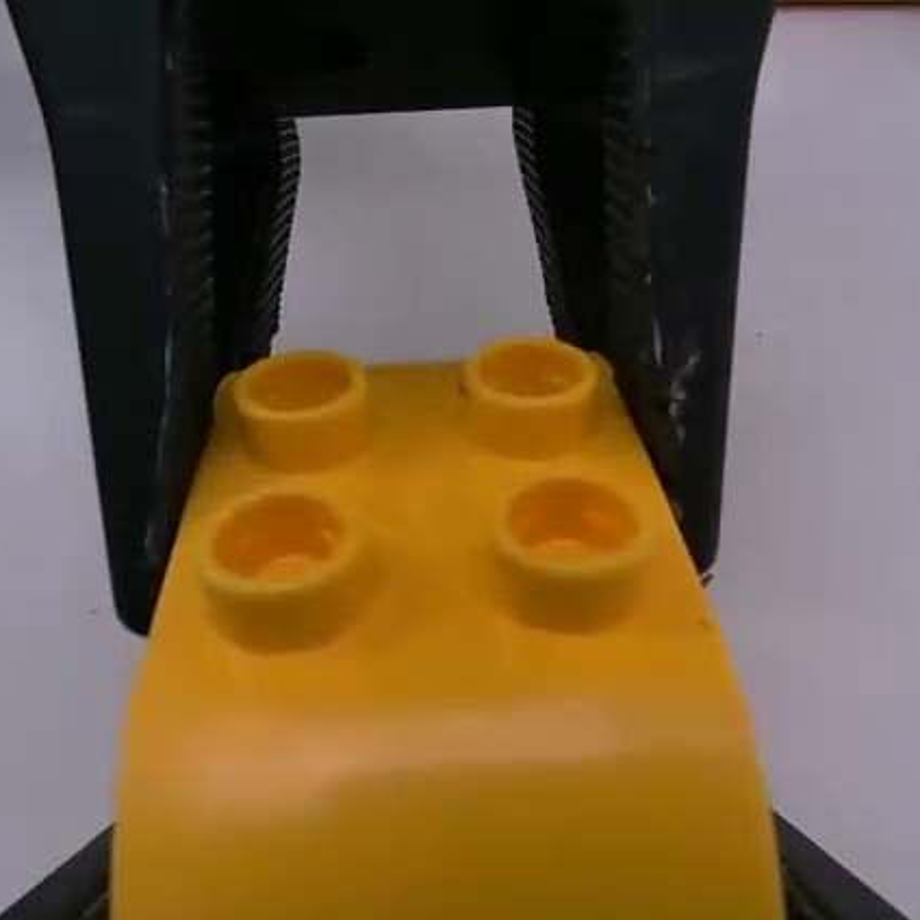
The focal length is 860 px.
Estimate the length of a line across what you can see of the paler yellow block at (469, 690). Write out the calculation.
True size: about 3.6 cm
Endpoints: (135, 690), (736, 690)
Size in the image = 736 - 135 = 601 px
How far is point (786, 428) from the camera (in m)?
0.156
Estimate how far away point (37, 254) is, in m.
0.206
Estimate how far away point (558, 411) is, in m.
0.065
